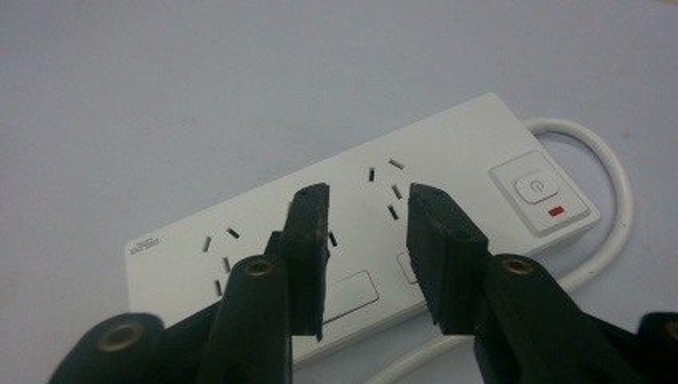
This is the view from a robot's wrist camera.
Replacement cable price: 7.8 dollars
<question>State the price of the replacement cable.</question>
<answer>The replacement cable costs 7.8 dollars.</answer>
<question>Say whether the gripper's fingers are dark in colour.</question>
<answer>Yes, the gripper's fingers are dark.</answer>
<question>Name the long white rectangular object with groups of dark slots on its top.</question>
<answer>A power strip</answer>
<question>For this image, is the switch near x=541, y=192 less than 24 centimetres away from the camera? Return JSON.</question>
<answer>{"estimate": true}</answer>
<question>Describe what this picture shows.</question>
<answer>A white power strip with a power button and a curved white cable lies on a pale surface, with two dark gripper fingers in front of it.</answer>
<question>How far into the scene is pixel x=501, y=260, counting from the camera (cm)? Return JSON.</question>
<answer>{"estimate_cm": 7.4}</answer>
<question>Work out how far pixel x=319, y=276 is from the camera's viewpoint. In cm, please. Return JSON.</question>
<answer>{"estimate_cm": 7.9}</answer>
